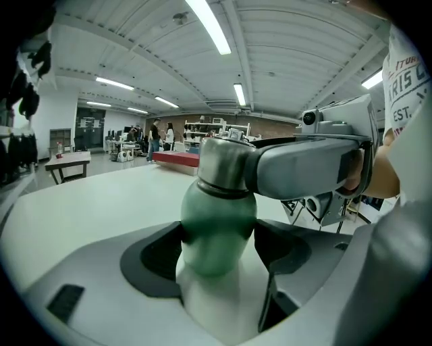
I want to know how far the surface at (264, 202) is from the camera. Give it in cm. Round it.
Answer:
27 cm.
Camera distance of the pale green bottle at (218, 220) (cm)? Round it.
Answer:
8 cm.
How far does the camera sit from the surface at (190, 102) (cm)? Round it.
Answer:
396 cm.
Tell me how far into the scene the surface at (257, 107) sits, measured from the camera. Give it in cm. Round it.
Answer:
362 cm.
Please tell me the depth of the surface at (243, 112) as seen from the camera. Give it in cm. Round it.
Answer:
385 cm.
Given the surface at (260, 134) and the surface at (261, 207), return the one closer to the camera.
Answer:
The surface at (261, 207).
